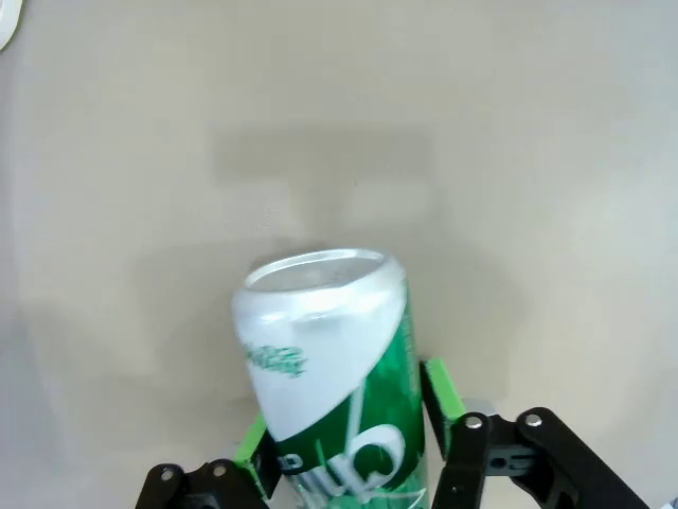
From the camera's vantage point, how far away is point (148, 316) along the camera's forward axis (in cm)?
14.9

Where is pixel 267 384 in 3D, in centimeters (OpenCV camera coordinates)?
(-2.2, 3.0, 10.2)

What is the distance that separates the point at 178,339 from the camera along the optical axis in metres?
0.153

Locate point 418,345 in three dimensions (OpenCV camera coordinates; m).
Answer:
(0.032, 0.032, 0.168)

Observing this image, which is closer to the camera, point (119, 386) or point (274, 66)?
point (274, 66)

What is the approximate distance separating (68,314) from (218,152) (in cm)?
10.2

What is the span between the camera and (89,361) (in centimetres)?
15.0

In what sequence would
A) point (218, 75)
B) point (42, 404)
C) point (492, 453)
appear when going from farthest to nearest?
point (42, 404), point (218, 75), point (492, 453)

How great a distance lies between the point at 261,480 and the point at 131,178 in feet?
0.399

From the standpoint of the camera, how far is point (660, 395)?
0.672 feet

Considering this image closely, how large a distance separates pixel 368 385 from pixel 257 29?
0.443 feet

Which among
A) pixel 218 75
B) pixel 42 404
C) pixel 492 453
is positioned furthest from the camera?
pixel 42 404

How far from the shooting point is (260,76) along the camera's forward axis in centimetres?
13.2

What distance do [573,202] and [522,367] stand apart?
8.7cm

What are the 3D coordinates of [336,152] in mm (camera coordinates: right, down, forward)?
(-4, -48, 144)

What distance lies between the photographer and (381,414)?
10.2 cm

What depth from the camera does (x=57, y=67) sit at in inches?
4.53

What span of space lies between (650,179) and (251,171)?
0.672ft

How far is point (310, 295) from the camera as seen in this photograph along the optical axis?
0.094 metres

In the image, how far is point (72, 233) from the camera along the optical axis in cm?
13.5

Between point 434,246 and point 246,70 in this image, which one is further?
point 434,246

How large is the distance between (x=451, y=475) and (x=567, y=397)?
155mm
